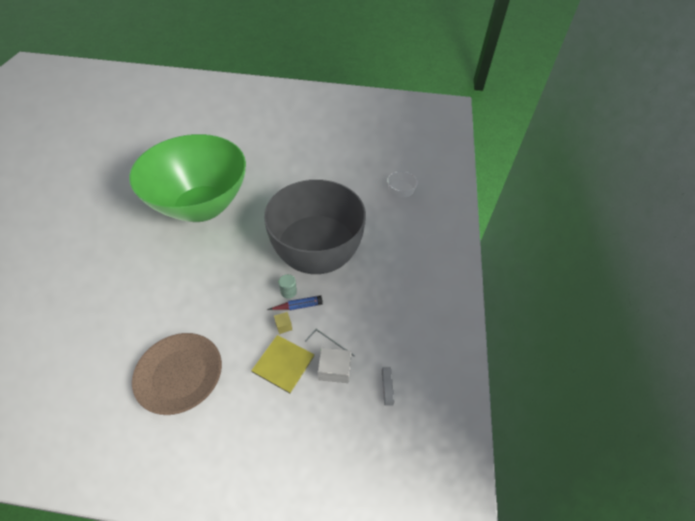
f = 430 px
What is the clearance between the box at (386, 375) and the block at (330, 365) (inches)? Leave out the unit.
2
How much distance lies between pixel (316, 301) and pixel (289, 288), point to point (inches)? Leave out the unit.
2
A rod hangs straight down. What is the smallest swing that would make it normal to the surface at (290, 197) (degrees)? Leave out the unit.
85
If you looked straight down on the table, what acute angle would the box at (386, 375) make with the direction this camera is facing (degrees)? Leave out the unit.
3
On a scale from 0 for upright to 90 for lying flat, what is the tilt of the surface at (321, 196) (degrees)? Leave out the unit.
8
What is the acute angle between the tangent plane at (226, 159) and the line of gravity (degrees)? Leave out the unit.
29
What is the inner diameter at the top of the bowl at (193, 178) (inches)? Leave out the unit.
8
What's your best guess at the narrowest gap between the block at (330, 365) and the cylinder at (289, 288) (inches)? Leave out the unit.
5
